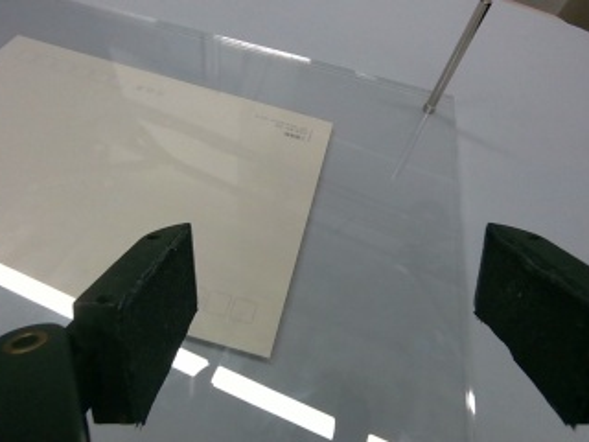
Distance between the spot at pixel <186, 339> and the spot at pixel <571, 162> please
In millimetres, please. 242 millimetres
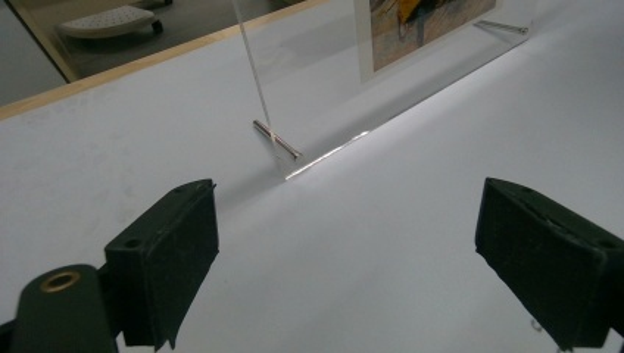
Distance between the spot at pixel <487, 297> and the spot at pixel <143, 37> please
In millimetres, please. 1871 millimetres
